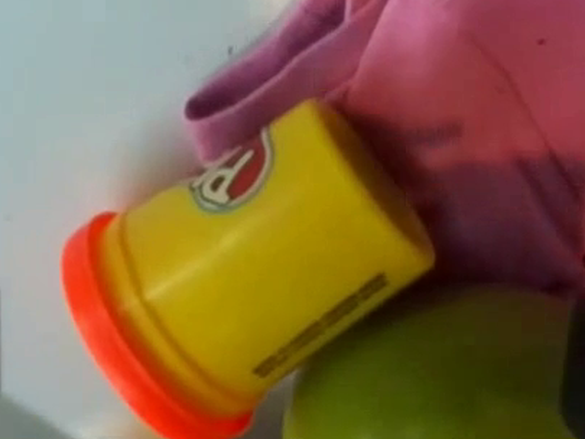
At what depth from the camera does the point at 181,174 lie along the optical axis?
0.22 metres

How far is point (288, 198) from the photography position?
19.0cm

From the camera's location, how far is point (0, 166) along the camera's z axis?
21.0cm

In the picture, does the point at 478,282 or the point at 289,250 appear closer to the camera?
the point at 289,250

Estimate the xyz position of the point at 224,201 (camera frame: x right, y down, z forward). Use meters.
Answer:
(-0.013, -0.003, 0.193)

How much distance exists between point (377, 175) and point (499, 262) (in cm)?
3.6

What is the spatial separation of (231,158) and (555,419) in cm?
7.3

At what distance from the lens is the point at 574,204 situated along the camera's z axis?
0.735 feet

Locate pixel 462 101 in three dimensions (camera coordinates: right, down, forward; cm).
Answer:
(3.1, -2.2, 20.8)

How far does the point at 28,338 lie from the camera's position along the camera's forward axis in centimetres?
23.6

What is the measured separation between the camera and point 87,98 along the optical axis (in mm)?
207

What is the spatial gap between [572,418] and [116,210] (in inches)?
3.86

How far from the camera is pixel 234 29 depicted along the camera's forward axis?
20.6 cm

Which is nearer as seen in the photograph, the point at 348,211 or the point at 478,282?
the point at 348,211

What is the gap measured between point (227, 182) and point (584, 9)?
7.0cm

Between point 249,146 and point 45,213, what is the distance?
4.9cm

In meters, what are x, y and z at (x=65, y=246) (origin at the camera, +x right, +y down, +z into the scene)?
(-0.045, 0.005, 0.206)

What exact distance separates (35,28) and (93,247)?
1.71 inches

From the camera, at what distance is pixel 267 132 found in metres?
0.20

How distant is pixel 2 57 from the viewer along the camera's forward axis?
19.7 cm

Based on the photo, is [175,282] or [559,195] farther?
[559,195]
